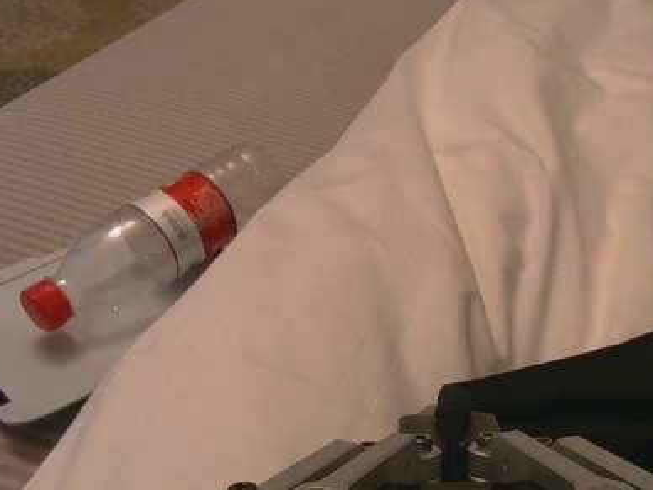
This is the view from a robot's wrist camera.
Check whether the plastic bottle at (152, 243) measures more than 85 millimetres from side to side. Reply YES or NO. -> NO
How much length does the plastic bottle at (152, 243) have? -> 200 millimetres
